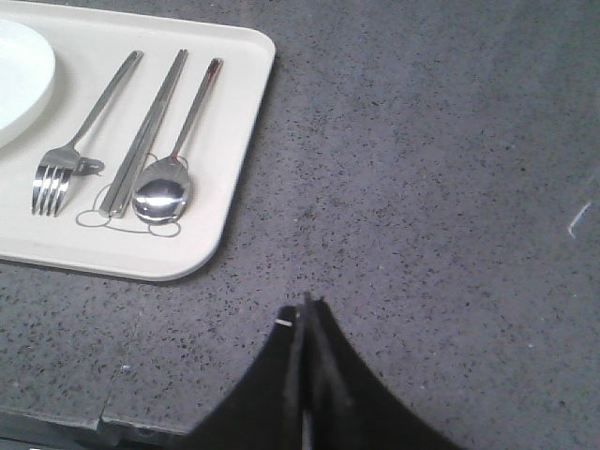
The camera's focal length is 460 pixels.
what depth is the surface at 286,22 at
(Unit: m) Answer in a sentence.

The surface at 286,22 has a depth from the camera of 0.461 metres.

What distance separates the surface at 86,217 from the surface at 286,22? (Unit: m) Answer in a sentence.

The surface at 86,217 and the surface at 286,22 are 0.279 metres apart.

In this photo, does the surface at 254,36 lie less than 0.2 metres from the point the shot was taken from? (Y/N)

N

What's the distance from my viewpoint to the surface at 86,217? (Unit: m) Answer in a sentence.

The camera sees the surface at 86,217 at a depth of 0.305 metres.

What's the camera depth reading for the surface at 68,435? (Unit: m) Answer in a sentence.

The distance between the lens and the surface at 68,435 is 0.230 metres.

